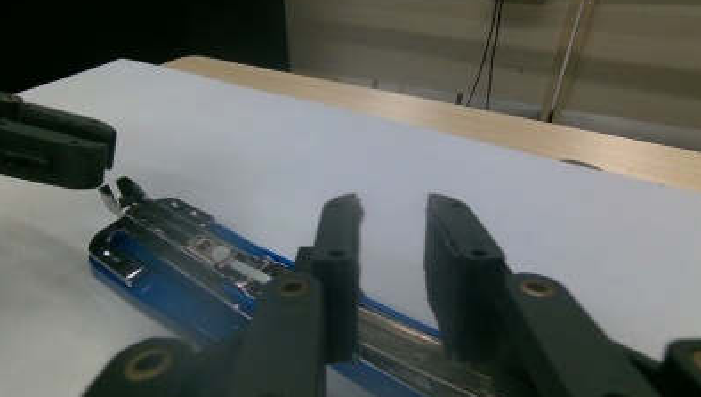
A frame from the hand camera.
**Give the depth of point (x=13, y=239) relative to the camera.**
That's 23.3 centimetres.

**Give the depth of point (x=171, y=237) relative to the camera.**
That's 18.0 centimetres.

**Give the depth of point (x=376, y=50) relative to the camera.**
That's 144.8 centimetres.

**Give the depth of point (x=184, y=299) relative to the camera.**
That's 17.5 centimetres.

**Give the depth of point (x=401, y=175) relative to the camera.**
That's 26.2 centimetres.

